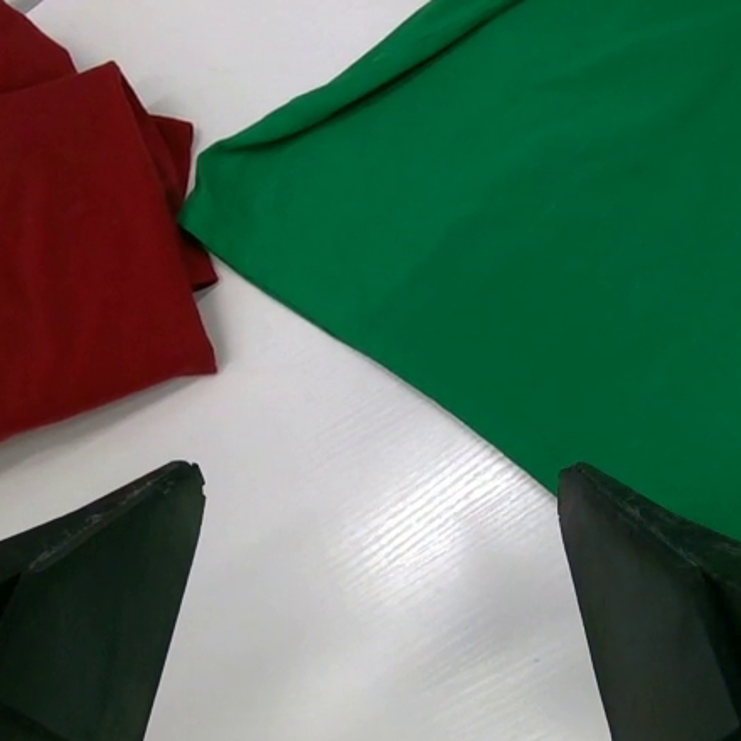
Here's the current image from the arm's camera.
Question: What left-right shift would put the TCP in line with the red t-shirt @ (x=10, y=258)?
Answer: Left 0.203 m.

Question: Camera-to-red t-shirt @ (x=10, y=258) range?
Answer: 0.352 m.

